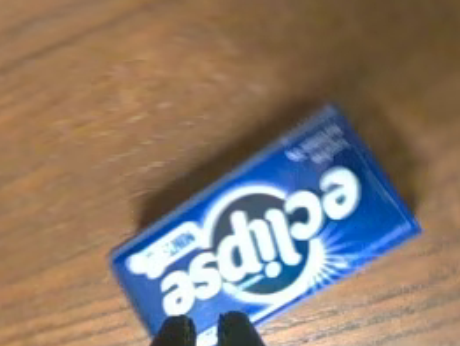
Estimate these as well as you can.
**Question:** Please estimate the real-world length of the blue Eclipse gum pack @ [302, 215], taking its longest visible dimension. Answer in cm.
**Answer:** Around 7.5cm long.

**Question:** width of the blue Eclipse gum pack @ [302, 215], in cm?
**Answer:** I'd estimate 3.6cm.

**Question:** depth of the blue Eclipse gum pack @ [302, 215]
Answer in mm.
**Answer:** Its depth is about 144mm.

